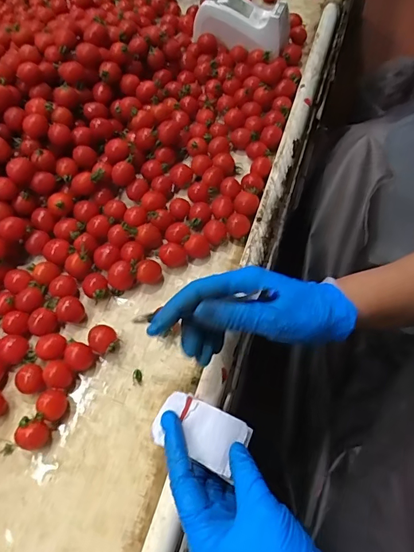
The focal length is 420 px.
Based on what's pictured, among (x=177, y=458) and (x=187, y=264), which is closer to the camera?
(x=177, y=458)

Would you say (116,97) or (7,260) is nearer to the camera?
(7,260)

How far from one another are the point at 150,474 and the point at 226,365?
118 mm

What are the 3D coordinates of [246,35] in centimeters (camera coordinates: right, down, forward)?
(6.0, -36.2, 60.6)

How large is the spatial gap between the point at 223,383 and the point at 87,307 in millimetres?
175

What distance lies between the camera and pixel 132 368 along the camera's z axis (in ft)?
1.430

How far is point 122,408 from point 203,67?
48.9cm

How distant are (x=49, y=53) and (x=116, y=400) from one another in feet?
1.527

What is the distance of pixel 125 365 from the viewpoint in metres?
0.439

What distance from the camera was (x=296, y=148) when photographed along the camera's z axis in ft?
1.707

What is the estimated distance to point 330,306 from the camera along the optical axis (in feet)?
1.075

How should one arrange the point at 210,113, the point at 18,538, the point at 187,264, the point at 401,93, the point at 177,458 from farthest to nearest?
1. the point at 401,93
2. the point at 210,113
3. the point at 187,264
4. the point at 18,538
5. the point at 177,458

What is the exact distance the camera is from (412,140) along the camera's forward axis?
1.448 feet

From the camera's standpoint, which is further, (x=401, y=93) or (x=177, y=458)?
(x=401, y=93)

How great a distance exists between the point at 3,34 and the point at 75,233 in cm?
36.1

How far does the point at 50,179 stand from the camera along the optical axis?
1.642ft

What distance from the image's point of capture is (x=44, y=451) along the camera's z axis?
0.410m

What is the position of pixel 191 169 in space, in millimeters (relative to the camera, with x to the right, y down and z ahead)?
(-19, -135, 523)

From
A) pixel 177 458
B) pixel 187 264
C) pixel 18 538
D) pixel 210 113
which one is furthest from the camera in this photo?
pixel 210 113

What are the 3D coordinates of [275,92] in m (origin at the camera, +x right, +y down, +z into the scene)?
(0.096, -0.258, 0.569)

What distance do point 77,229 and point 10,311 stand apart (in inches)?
4.48

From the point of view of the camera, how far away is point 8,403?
43.2cm

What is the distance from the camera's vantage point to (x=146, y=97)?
0.563 m
